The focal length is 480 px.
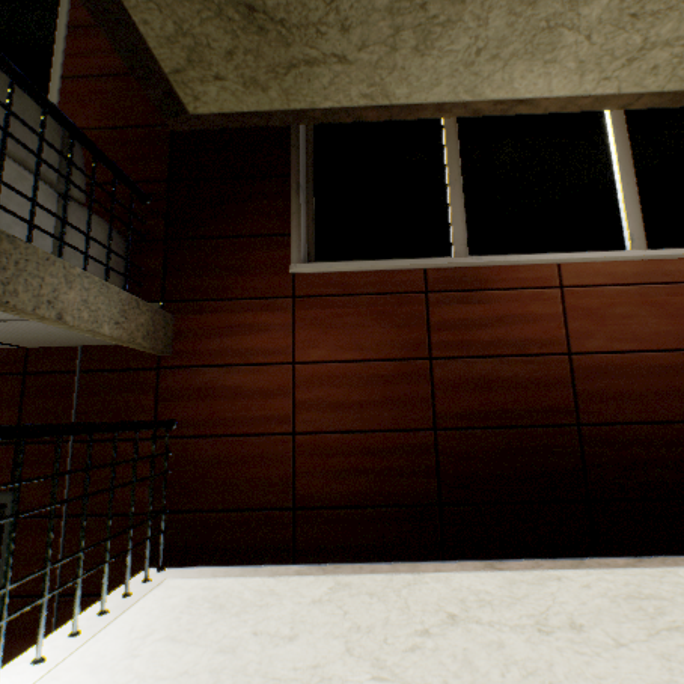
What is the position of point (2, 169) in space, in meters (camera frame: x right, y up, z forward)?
(-1.62, 0.84, 2.30)

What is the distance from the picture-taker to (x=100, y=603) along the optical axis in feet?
9.27

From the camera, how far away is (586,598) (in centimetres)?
259

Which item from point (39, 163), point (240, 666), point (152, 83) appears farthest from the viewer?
point (152, 83)

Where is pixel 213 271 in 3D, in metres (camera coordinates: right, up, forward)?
(-0.98, 0.55, 3.71)

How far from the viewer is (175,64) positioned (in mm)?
3134

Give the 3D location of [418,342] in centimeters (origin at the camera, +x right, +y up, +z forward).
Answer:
(56, 1, 354)

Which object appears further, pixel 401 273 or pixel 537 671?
pixel 401 273

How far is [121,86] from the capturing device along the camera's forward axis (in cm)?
399

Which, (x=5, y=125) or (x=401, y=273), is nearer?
(x=5, y=125)

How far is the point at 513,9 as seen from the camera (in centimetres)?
270

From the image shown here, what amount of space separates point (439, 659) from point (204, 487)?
2.00 metres

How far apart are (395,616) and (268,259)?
8.12 feet

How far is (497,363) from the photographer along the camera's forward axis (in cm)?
348

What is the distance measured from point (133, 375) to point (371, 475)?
188 centimetres

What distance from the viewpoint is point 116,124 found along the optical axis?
394 centimetres

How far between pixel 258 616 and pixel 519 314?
2.54 meters

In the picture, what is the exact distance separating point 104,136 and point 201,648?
3.74 metres

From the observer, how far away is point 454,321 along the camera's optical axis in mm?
3541

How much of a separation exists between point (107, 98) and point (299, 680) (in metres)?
4.31

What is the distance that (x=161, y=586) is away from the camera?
305 cm

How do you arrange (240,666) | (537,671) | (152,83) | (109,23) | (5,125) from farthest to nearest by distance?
(152,83) > (109,23) > (5,125) > (240,666) > (537,671)

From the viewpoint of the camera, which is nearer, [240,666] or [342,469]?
[240,666]
